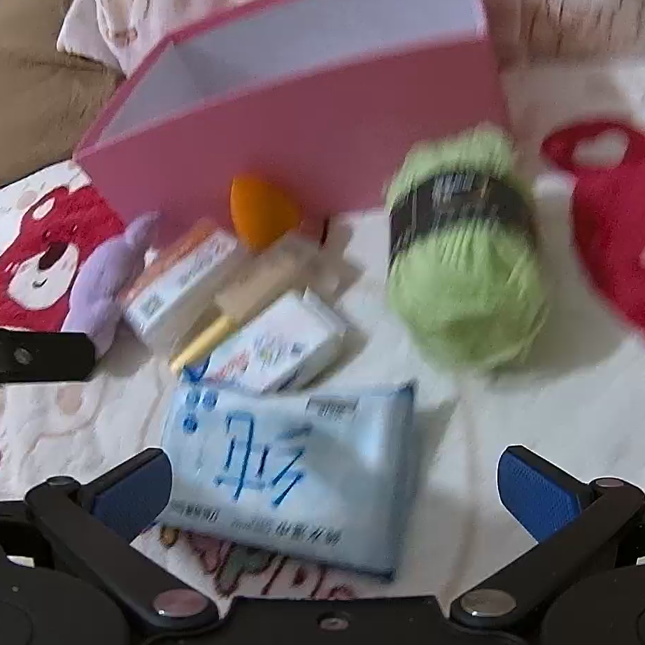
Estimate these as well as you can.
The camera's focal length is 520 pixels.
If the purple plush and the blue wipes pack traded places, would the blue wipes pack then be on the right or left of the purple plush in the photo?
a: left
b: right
a
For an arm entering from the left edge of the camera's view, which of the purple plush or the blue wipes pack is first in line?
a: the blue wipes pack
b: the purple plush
b
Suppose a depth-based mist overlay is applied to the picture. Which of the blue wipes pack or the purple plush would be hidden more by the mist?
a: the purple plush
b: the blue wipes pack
a
